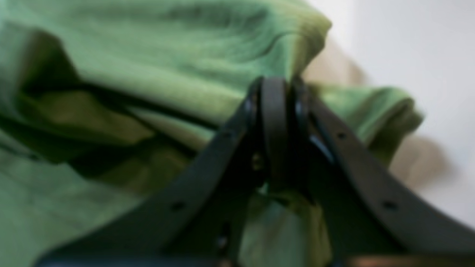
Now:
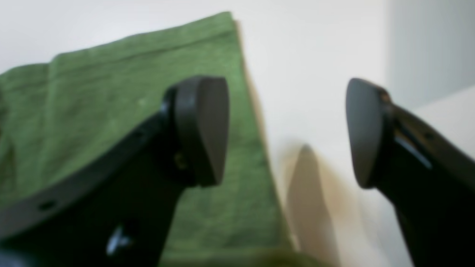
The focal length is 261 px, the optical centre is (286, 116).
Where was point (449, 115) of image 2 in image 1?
out of view
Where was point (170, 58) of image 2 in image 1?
out of view
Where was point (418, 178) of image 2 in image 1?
on the gripper
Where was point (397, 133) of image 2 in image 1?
on the gripper
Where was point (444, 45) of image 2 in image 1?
out of view
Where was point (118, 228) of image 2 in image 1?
on the gripper
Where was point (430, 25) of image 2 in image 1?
out of view
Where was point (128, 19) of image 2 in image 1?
out of view
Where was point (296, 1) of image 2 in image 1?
out of view
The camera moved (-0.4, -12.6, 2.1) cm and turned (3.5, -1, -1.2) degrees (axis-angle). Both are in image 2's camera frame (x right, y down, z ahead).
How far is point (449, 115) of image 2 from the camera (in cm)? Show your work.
In image 1: out of view, so can't triangulate
Depth ≈ 15.2 cm
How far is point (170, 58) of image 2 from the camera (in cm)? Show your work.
In image 1: out of view, so can't triangulate
Depth ≈ 17.0 cm
